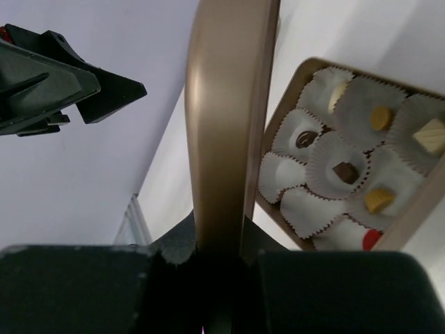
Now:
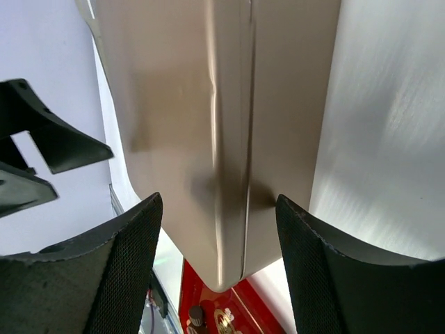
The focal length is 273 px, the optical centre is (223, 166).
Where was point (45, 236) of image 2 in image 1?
[52, 223]
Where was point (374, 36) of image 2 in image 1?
out of view
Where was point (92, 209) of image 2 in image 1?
[108, 211]
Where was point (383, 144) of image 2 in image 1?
out of view
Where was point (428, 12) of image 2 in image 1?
out of view
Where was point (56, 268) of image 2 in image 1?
on the gripper
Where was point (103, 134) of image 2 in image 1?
[154, 147]
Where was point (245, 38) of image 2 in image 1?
out of view
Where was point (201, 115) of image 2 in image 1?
out of view
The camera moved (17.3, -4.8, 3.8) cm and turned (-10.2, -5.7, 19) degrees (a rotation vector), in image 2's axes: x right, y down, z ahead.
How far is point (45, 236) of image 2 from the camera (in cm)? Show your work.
Match in image 1: (52, 223)
Lens distortion: small
With the camera's turn undone = (52, 223) rotated by (10.2, 5.7, -19) degrees = (110, 216)
Disparity in x = 110 − 45 = 65 px
Pixels from centre = 110 − 223 = -113 px
Depth = (focal length × move right − pixels from centre × move ahead) ÷ disparity = (273 × 17.3 − (-113) × 3.8) ÷ 65 = (4722.9 − (-429.4)) ÷ 65 = 5152.3 ÷ 65 = 79.3 cm
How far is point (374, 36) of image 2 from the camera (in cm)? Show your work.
Match in image 1: out of view, so can't triangulate
Estimated depth ≈ 11.9 cm
